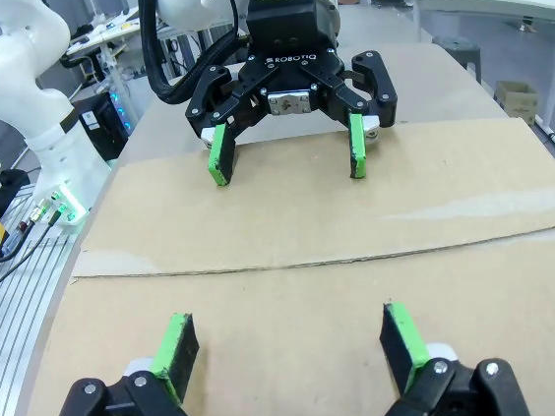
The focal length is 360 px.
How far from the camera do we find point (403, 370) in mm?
119

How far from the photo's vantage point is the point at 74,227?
607 millimetres

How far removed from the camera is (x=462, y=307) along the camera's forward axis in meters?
0.22

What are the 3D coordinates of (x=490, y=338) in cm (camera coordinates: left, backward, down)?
(-14.3, -19.9, 8.6)

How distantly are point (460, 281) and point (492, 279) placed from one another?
2.7 centimetres

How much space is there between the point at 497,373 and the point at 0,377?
2.050ft

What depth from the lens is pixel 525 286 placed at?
21.6 cm

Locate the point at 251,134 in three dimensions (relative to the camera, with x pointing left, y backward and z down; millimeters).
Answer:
(38, -520, -109)

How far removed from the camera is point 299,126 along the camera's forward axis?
504 millimetres

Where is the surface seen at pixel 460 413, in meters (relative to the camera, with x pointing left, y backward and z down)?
(-0.066, -0.102, 0.073)

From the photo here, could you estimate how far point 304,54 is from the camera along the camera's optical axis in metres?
0.32

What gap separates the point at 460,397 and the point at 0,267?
0.80 m

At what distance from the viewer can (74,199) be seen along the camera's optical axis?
59.5 cm

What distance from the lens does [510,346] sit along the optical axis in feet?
0.63

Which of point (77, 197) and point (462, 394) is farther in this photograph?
point (77, 197)

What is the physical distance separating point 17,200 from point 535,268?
40.38 inches

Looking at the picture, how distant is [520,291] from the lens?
8.48 inches

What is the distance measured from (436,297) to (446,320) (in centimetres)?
1.9

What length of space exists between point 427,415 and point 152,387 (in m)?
0.09
